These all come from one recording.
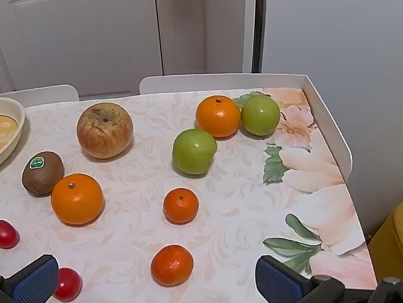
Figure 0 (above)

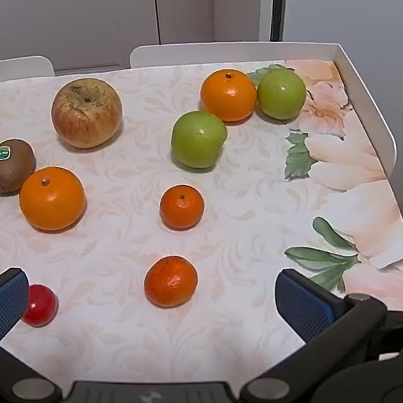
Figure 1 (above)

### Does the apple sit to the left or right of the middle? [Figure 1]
left

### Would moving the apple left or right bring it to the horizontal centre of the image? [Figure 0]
right

